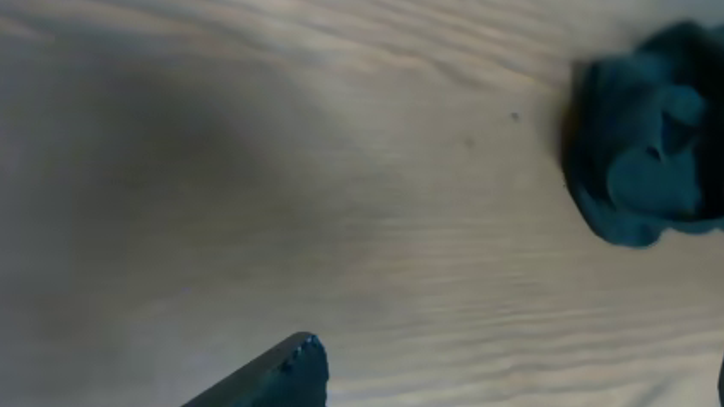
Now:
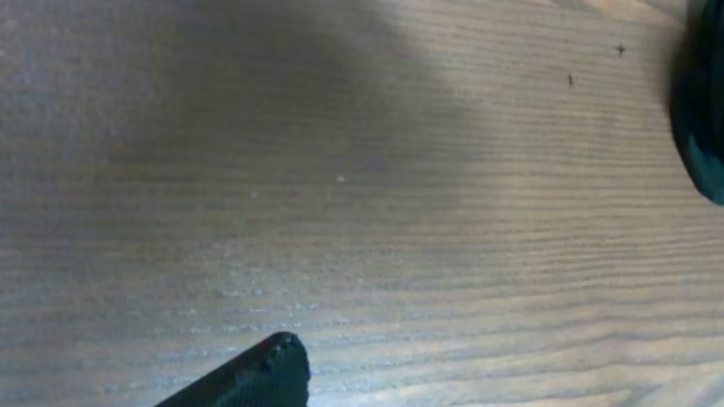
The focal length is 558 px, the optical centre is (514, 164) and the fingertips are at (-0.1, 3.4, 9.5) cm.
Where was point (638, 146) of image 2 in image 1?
[536, 197]
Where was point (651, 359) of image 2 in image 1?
[562, 387]
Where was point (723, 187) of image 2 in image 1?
[614, 227]
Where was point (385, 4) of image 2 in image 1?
[303, 89]
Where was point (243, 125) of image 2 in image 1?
[176, 197]
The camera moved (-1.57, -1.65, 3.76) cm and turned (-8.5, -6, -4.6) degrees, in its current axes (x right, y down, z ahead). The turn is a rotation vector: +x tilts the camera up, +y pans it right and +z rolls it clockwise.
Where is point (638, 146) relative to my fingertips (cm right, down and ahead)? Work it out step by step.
Same point in image 1: (536, 197)
Lens distortion: small
Corrected for the turn = (536, 197) rotated by (8.5, 6, 4.6) degrees = (596, 118)
Shift in x = 596 − 638 = -42 px
Pixels from centre = 596 − 514 = 82 px
Depth = (focal length × move right − pixels from centre × move ahead) ÷ shift = (558 × (-1.57) − 82 × 3.76) ÷ (-42) = (-876.06 − 308.32) ÷ (-42) = -1184.38 ÷ (-42) = 28.2 cm
Right of the camera = (x − centre x) × depth ÷ focal length = (638 − 514) × 28.2 ÷ 558 = 6.3 cm
Down from the camera = (y − centre y) × depth ÷ focal length = (146 − 164) × 28.2 ÷ 558 = -0.9 cm
From the fingertips = (right, down, depth) − fingertips = (6.3, -0.9, 28.2) − (-0.1, 3.4, 9.5) = (6.4, -4.3, 18.7) cm
Would the fingertips close on that exact spot? no
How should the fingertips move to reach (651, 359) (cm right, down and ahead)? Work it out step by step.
Same point in image 1: (562, 387)
Lens distortion: small
Corrected for the turn = (562, 387) rotated by (8.5, 6, 4.6) degrees = (604, 303)
Shift in y = 303 − 359 = -56 px
Pixels from centre = 303 − 164 = 139 px
Depth = (focal length × move down − pixels from centre × move ahead) ÷ shift = (558 × (-1.65) − 139 × 3.76) ÷ (-56) = (-920.7 − 522.64) ÷ (-56) = -1443.34 ÷ (-56) = 25.8 cm
Right of the camera = (x − centre x) × depth ÷ focal length = (651 − 514) × 25.8 ÷ 558 = 6.3 cm
Down from the camera = (y − centre y) × depth ÷ focal length = (359 − 164) × 25.8 ÷ 558 = 9.0 cm
From the fingertips = (right, down, depth) − fingertips = (6.3, 9.0, 25.8) − (-0.1, 3.4, 9.5) = (6.4, 5.6, 16.3) cm
Would the fingertips close on that exact spot? no
